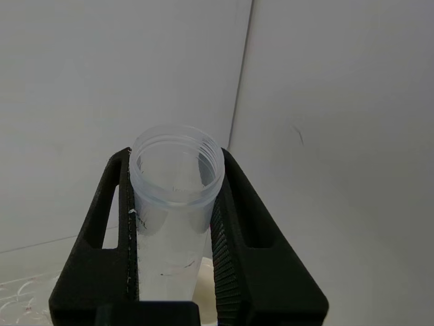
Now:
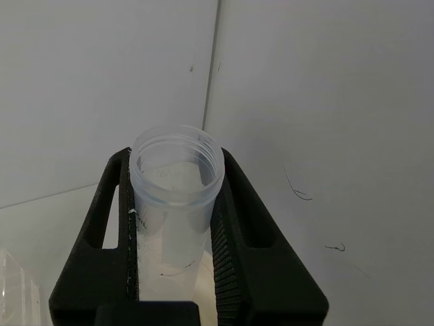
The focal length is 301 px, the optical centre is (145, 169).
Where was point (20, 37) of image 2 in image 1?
[124, 143]
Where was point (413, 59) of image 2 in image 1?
[311, 187]
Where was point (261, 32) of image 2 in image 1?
[256, 149]
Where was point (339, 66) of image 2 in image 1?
[288, 180]
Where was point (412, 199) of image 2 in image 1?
[316, 245]
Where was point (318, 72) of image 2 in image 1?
[281, 179]
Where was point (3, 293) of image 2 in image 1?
hidden
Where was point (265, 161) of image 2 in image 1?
hidden
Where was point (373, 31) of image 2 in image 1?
[298, 171]
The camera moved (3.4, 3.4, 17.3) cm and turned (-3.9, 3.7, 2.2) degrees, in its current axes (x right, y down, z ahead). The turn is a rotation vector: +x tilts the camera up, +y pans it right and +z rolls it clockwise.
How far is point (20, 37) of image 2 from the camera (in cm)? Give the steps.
In image 1: (124, 143)
Lens distortion: small
Without the rotation = (124, 143) rotated by (3.9, -3.7, -2.2) degrees = (103, 123)
Shift in y = 123 - 37 = 86 px
Pixels from centre = 123 - 169 = -46 px
Depth = (focal length * move down - pixels from centre * move ahead) / shift = (301 * 3.4 - (-46) * 17.3) / 86 = (1023.4 - (-795.8)) / 86 = 1819.2 / 86 = 21.2 cm
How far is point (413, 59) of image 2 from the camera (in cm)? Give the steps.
In image 1: (311, 187)
Lens distortion: small
Without the rotation = (311, 187) rotated by (3.9, -3.7, -2.2) degrees = (286, 160)
Shift in x = 286 - 413 = -127 px
Pixels from centre = 286 - 145 = 141 px
Depth = (focal length * move right - pixels from centre * move ahead) / shift = (301 * 3.4 - 141 * 17.3) / (-127) = (1023.4 - 2439.3) / (-127) = -1415.9 / (-127) = 11.1 cm
